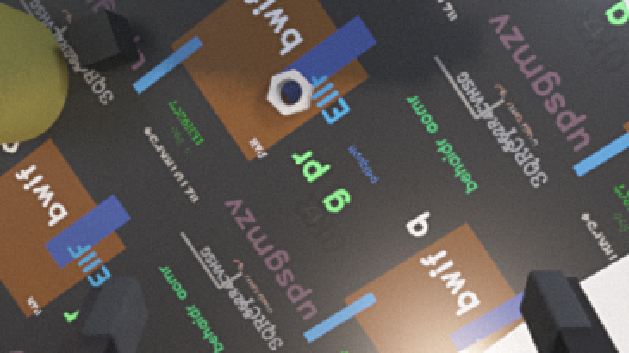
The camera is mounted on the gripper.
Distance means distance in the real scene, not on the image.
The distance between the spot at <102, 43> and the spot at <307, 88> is 10 centimetres.
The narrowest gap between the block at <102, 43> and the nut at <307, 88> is 7 centimetres.
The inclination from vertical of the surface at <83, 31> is 90 degrees.
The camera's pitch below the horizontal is 80 degrees.
